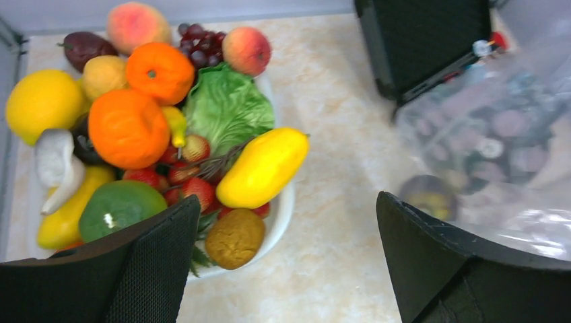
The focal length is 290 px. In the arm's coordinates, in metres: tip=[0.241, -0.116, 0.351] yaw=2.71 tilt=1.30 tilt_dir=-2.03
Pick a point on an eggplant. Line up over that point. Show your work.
Eggplant: at (84, 45)
Where the gripper would land: (269, 250)
Offset right in the image ≈ -0.241 m
Offset up in the image ≈ 0.234 m
Image right, in the arm's axes = (cos(yaw), sin(yaw)) = (cos(2.71), sin(2.71)) = (-0.908, 0.418)
Image up, in the arm's axes = (-sin(yaw), cos(yaw)) = (-0.418, -0.908)
Move = offset right × image right + offset up × image up = -0.241 × (-0.908, 0.418) + 0.234 × (-0.418, -0.908) = (0.121, -0.313) m
Target = tip + move = (0.241, -0.116) + (0.121, -0.313) = (0.362, -0.429) m
Length of the move = √(0.121² + (-0.313)²) = 0.336 m
Already lined up (within 0.02 m)? 0.336 ≥ 0.02, so no
